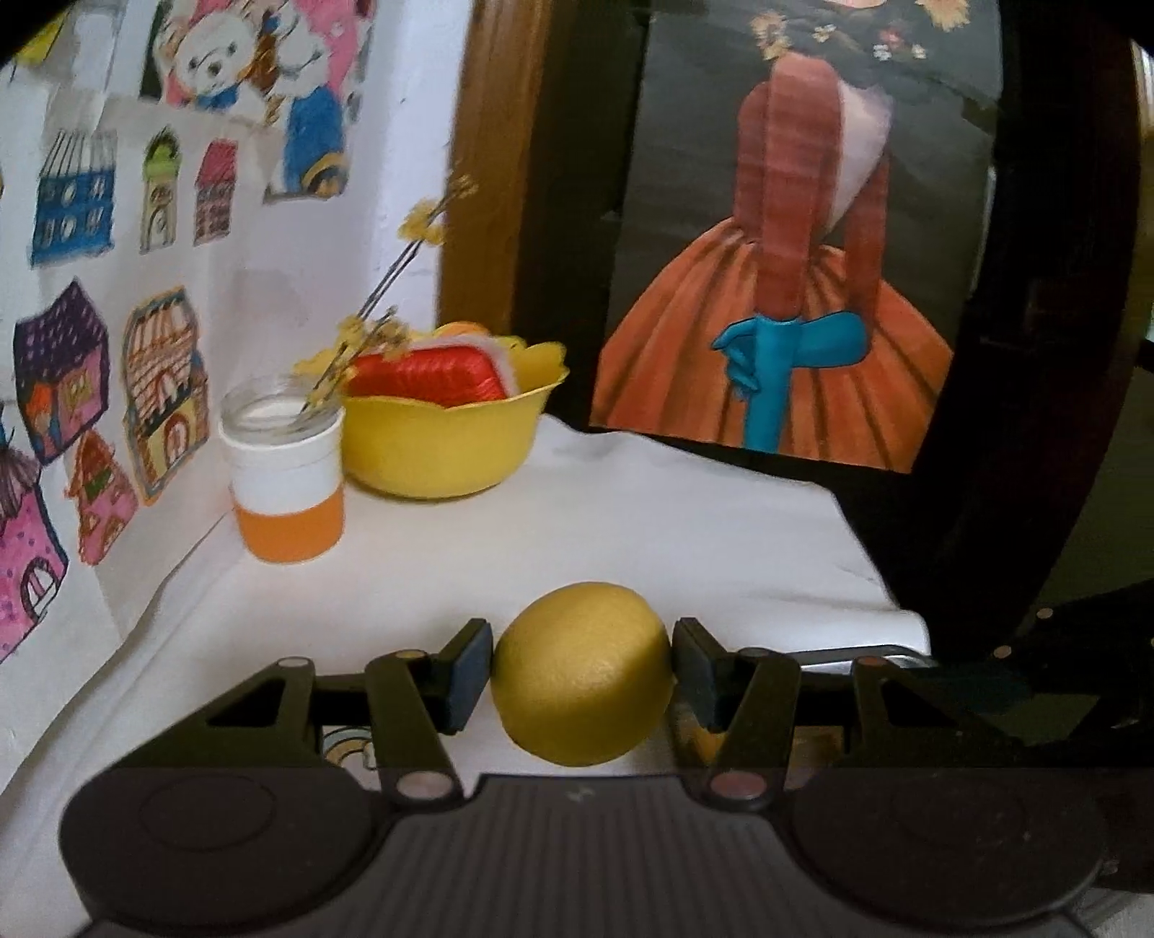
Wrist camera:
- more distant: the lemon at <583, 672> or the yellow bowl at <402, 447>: the yellow bowl
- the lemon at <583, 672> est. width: 5 centimetres
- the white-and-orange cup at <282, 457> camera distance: 27 centimetres
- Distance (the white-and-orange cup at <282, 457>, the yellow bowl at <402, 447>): 9 centimetres
